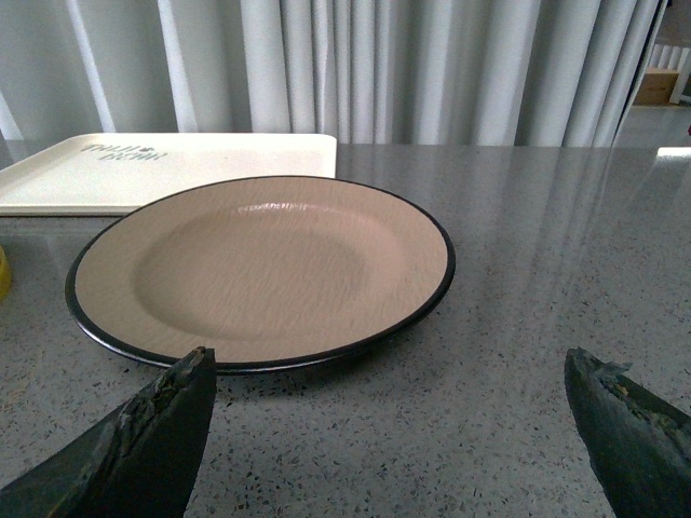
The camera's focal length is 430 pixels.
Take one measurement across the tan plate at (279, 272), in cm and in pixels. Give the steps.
True size ≈ 21.0 cm
Edges: (67, 298), (452, 250)
Size in the image = √((452 − 67)² + (298 − 250)²) = 388 px
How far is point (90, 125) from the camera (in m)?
0.690
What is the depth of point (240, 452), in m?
0.194
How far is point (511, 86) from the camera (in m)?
0.615
